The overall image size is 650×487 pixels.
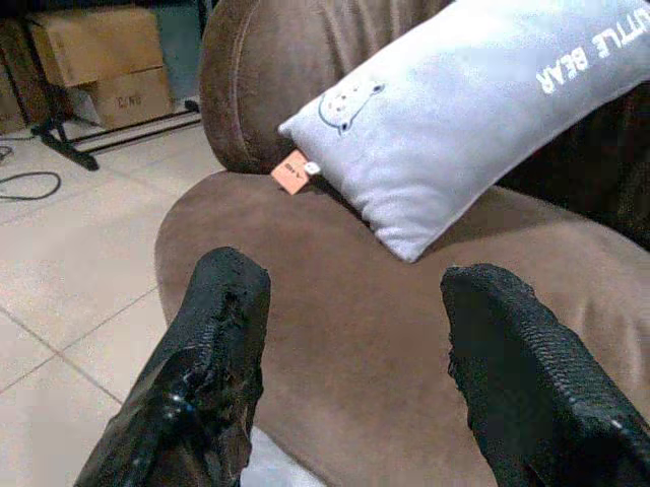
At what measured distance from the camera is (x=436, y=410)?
0.311m

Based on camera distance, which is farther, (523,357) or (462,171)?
(462,171)

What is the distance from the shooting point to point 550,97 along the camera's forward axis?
43.9 centimetres

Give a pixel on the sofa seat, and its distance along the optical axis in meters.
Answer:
(334, 295), 0.393 meters

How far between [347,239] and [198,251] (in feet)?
0.557

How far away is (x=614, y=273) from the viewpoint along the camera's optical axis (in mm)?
458

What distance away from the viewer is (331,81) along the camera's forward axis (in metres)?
0.636

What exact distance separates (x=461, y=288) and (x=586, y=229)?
1.818 ft

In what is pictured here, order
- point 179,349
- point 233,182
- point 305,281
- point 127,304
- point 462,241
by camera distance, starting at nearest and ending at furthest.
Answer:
point 179,349 → point 305,281 → point 462,241 → point 233,182 → point 127,304

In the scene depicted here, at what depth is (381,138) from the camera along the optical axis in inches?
17.62

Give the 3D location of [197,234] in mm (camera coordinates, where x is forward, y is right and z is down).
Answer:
(494, -155, -7)

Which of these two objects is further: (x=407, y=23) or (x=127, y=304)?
(x=127, y=304)

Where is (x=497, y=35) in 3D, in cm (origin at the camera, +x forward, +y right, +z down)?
(45.1, 18.7, -22.7)

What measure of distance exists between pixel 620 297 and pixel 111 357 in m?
0.853

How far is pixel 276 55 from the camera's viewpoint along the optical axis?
1.910 ft

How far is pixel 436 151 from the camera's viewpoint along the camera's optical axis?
16.74 inches

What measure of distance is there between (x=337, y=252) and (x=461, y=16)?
0.321 meters

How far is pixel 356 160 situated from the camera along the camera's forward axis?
461 millimetres
